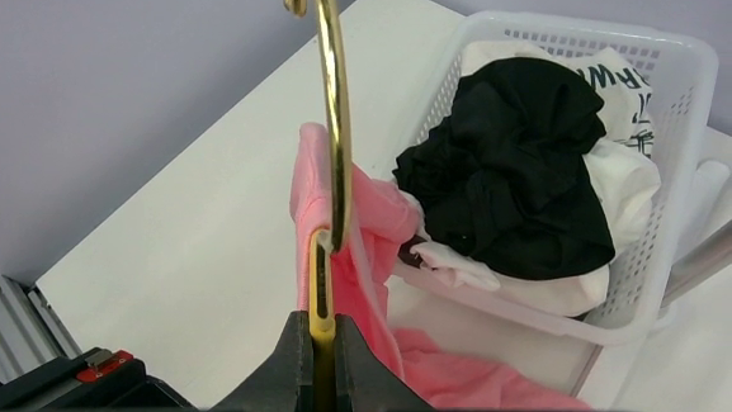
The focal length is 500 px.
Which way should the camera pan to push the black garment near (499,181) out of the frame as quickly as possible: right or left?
Left

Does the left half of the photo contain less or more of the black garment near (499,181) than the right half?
Less

